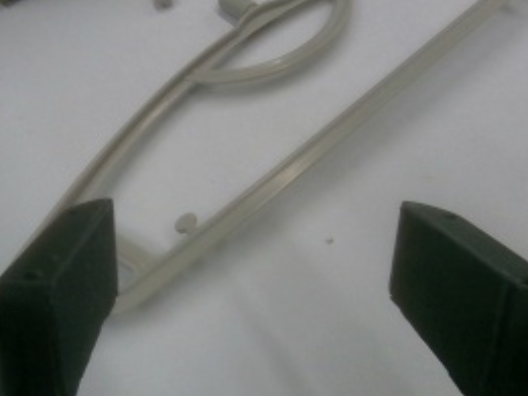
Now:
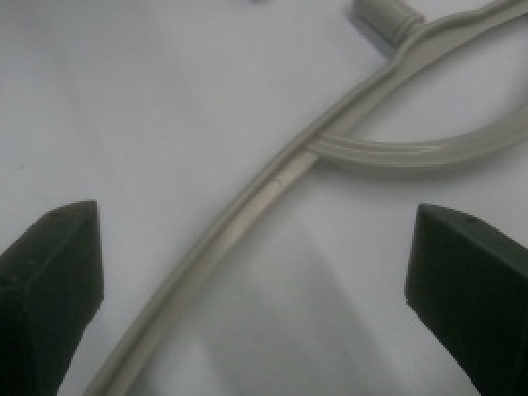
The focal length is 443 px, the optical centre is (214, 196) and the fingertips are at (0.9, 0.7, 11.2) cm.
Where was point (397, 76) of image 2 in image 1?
[240, 35]
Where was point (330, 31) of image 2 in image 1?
[206, 22]
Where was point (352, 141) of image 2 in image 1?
[215, 71]
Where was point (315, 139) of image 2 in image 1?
[190, 73]
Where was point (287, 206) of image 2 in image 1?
[179, 114]
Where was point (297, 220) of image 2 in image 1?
[186, 121]
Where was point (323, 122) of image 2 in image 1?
[194, 63]
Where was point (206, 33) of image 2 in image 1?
[131, 33]
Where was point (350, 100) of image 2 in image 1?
[210, 50]
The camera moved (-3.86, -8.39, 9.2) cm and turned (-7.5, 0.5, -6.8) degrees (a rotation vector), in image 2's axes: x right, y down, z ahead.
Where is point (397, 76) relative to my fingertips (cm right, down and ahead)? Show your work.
In image 1: (240, 35)
Lens distortion: small
Corrected for the turn = (240, 35) rotated by (7.5, -0.5, 6.8) degrees = (261, -30)
Disparity in x = 261 - 397 = -136 px
Pixels from centre = 261 - 214 = 47 px
Depth = (focal length * move right - pixels from centre * move ahead) / disparity = (443 * (-3.86) - 47 * 9.2) / (-136) = (-1709.98 - 432.4) / (-136) = -2142.38 / (-136) = 15.8 cm
Right of the camera = (x - centre x) * depth / focal length = (397 - 214) * 15.8 / 443 = 6.5 cm
Down from the camera = (y - centre y) * depth / focal length = (76 - 196) * 15.8 / 443 = -4.3 cm
From the fingertips = (right, down, depth) - fingertips = (6.5, -4.3, 15.8) - (0.9, 0.7, 11.2) = (5.6, -5.0, 4.6) cm
Between the fingers? no
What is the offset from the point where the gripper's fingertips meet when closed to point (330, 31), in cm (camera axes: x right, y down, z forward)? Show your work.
In image 1: (206, 22)
Lens distortion: small
Corrected for the turn = (206, 22) rotated by (7.5, -0.5, 6.8) degrees = (227, -49)
Disparity in x = 227 - 330 = -103 px
Pixels from centre = 227 - 214 = 13 px
Depth = (focal length * move right - pixels from centre * move ahead) / disparity = (443 * (-3.86) - 13 * 9.2) / (-103) = (-1709.98 - 119.6) / (-103) = -1829.58 / (-103) = 17.8 cm
Right of the camera = (x - centre x) * depth / focal length = (330 - 214) * 17.8 / 443 = 4.7 cm
Down from the camera = (y - centre y) * depth / focal length = (31 - 196) * 17.8 / 443 = -6.6 cm
From the fingertips = (right, down, depth) - fingertips = (4.7, -6.6, 17.8) - (0.9, 0.7, 11.2) = (3.8, -7.3, 6.6) cm
Between the fingers? no
